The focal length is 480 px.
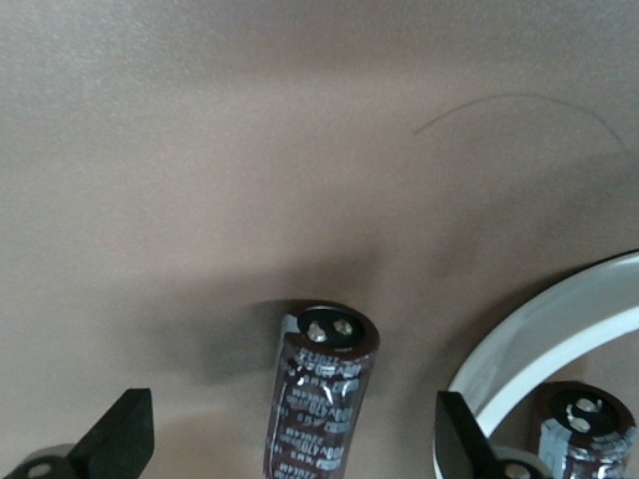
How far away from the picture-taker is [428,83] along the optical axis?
13.0 cm

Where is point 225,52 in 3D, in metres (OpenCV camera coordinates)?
(-0.025, -0.049, 0.127)

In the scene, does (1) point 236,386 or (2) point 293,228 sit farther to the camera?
(1) point 236,386

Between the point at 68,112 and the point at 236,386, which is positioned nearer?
the point at 68,112

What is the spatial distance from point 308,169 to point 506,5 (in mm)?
67

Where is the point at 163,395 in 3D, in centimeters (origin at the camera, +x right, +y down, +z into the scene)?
(-5.7, 5.7, 17.6)

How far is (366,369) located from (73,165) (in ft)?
0.34

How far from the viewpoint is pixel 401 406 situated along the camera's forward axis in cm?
17.9

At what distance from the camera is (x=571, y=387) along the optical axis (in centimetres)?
17.0

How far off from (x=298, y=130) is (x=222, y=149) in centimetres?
2.2

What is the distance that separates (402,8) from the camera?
0.12 metres

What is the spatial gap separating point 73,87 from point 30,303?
75mm

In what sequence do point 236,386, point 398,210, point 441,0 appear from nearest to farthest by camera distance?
point 441,0 → point 398,210 → point 236,386

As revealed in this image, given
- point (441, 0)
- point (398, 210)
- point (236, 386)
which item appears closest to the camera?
point (441, 0)

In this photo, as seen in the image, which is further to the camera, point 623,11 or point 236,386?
point 236,386

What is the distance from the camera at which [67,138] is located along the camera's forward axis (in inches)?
5.36

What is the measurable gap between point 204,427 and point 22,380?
0.07 meters

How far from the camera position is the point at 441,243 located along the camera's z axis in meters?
0.15

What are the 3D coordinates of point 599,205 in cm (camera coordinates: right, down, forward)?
(8.5, -1.0, 14.4)

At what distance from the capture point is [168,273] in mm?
155

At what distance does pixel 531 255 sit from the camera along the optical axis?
15.2 centimetres

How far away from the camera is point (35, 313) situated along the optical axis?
16.1 centimetres
